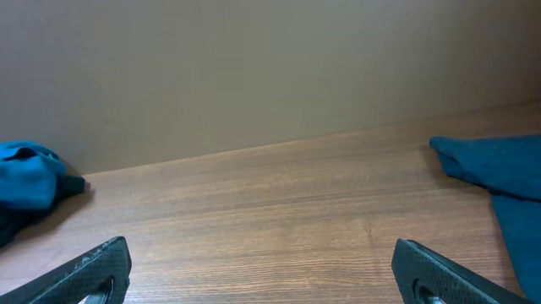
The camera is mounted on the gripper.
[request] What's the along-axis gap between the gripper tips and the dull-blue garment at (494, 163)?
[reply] Approximately 23.3 cm.
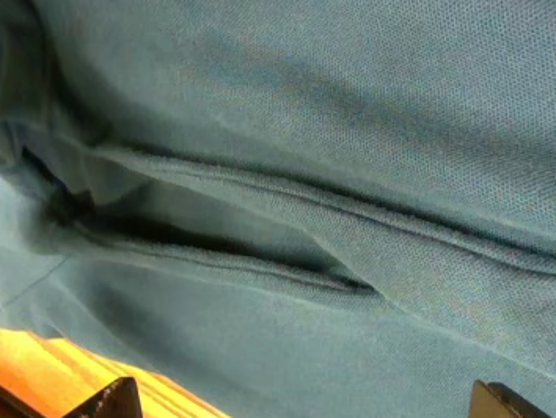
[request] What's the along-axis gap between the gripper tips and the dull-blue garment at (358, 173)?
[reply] Approximately 8.9 cm.
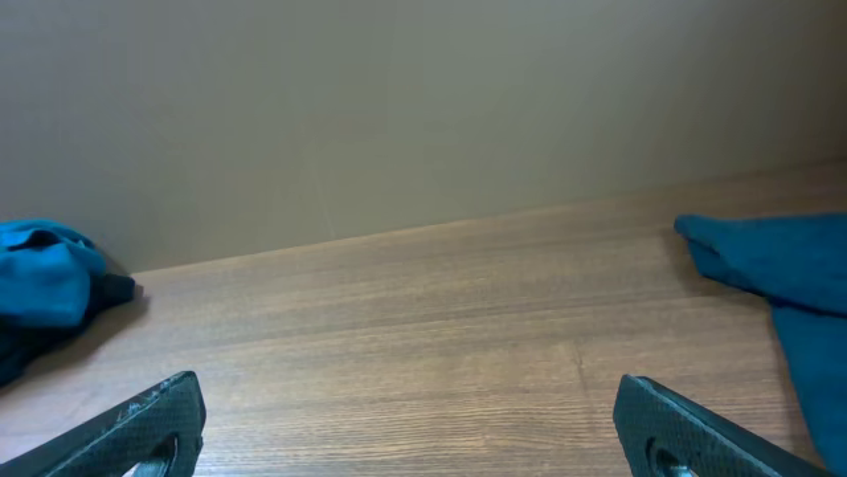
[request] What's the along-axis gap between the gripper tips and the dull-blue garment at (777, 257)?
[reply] Approximately 23.2 cm.
